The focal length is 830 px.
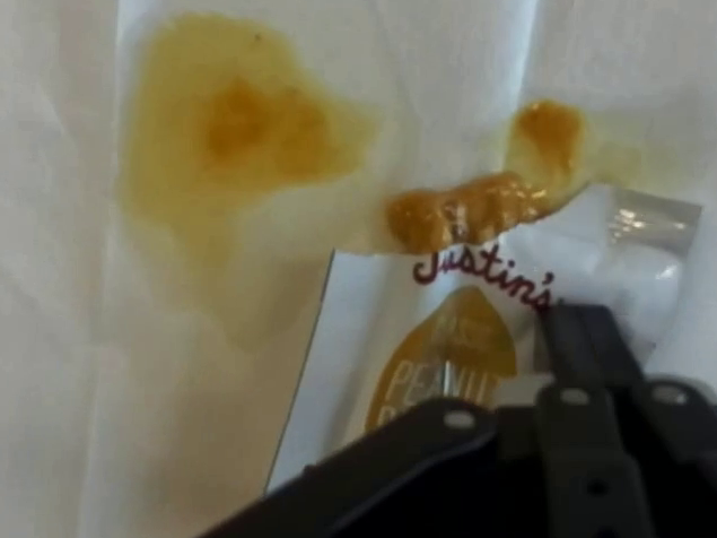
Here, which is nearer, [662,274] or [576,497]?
[576,497]

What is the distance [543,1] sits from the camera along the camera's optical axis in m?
0.161

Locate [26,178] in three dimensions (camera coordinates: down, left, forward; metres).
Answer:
(-0.020, 0.071, 0.186)

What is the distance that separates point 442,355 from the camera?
170 millimetres

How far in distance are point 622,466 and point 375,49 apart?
0.101 m

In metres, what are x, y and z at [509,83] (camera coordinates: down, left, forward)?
(-0.038, -0.031, 0.166)

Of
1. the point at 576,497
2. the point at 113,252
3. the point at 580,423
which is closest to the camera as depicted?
the point at 576,497

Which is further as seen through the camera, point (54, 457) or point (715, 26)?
point (54, 457)

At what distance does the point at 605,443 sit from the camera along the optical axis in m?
0.109

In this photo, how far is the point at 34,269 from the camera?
19.2cm

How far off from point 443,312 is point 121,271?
0.073 metres

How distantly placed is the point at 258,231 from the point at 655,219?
0.084 m

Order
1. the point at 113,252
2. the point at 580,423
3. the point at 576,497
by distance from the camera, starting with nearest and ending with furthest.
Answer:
1. the point at 576,497
2. the point at 580,423
3. the point at 113,252

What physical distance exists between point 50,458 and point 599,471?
0.492ft

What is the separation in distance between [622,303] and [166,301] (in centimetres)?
10.0

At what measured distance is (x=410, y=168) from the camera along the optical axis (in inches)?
6.83

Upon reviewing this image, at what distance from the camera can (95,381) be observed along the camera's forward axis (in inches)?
7.81

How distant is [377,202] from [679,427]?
3.25 inches

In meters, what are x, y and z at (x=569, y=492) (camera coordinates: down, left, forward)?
(0.026, -0.025, 0.095)

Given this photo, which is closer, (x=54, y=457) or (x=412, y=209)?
(x=412, y=209)

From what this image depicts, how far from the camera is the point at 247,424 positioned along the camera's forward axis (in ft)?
0.644

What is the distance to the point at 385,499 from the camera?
103mm

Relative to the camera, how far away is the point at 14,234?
0.625 feet
